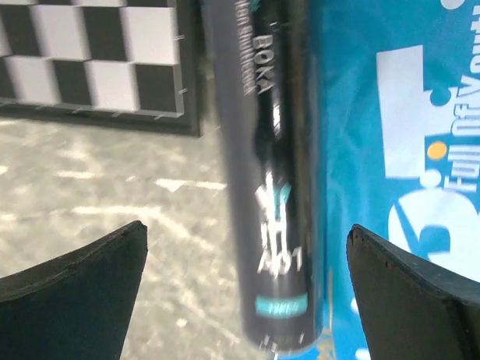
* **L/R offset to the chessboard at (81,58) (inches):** left by 5.0
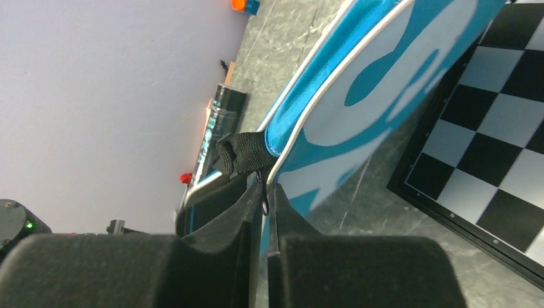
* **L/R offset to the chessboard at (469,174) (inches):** right by 6.8
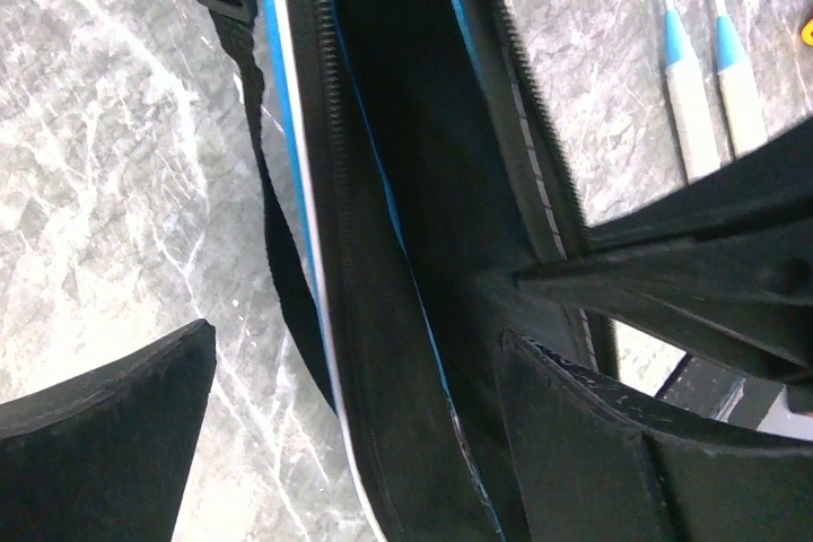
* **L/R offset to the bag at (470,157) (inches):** right by 1.4
